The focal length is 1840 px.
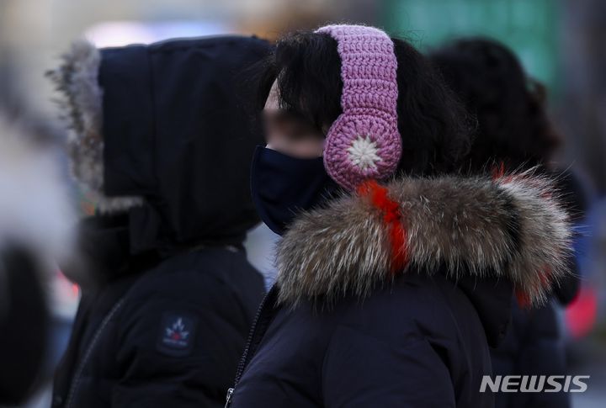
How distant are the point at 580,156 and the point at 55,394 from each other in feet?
52.2

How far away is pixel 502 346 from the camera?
573 cm

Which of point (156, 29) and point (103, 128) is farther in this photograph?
point (156, 29)

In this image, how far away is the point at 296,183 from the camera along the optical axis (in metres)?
3.79

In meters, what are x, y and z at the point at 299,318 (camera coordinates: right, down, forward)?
(-0.01, 0.21, 3.42)

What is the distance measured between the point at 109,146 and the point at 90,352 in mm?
759

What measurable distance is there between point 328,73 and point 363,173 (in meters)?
0.23

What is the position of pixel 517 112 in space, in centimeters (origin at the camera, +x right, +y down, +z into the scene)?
(72, -31, 617)

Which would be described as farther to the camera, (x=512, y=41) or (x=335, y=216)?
(x=512, y=41)

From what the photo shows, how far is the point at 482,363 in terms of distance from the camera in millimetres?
3477

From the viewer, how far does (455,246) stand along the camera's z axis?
3.38 m

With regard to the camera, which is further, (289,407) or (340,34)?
(340,34)

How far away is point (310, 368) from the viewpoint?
3281 millimetres

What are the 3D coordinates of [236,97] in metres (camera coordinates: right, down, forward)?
(-0.20, -0.32, 5.50)

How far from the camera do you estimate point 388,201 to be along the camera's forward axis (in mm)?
3398

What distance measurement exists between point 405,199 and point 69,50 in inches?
103

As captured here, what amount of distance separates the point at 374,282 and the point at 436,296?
12 cm

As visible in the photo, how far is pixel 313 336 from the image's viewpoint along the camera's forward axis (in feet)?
10.9

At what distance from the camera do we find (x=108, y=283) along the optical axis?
17.8 feet

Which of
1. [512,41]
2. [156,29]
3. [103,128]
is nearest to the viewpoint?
[103,128]

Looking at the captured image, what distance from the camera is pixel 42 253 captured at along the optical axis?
398 cm

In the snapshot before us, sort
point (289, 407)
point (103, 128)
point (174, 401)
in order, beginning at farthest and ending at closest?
point (103, 128) > point (174, 401) > point (289, 407)

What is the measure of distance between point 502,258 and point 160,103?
2.26 m
